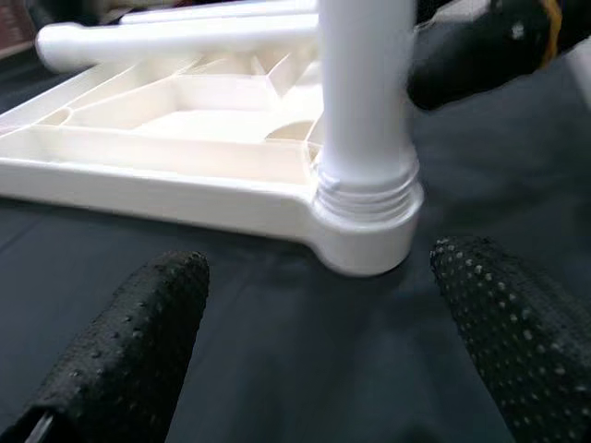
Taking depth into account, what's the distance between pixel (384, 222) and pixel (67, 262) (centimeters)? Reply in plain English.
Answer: The distance separating pixel (384, 222) and pixel (67, 262) is roughly 18.5 cm.
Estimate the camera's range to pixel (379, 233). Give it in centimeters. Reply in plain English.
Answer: The z-distance from the camera to pixel (379, 233) is 16.6 cm.
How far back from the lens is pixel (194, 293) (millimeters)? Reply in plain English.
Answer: From the lens, pixel (194, 293) is about 87 mm away.
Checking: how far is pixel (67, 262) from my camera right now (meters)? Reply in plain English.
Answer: In this image, the depth of pixel (67, 262) is roughly 0.221 m.
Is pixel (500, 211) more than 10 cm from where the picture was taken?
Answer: Yep
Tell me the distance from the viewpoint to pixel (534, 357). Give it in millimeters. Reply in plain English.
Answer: The estimated depth of pixel (534, 357) from the camera is 64 mm.
